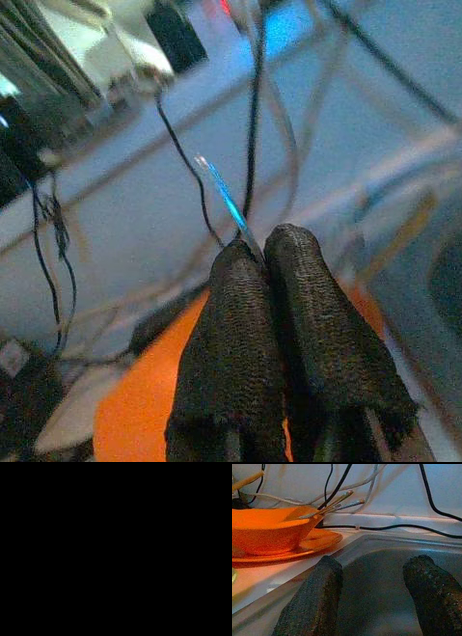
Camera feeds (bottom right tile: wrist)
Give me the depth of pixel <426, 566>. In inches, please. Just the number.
3.4
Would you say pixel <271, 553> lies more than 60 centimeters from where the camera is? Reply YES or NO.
NO
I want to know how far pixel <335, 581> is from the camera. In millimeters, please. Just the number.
89
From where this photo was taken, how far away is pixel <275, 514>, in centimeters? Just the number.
41.8
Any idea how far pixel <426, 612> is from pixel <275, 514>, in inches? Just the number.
15.5
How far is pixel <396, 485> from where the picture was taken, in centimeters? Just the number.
42.7
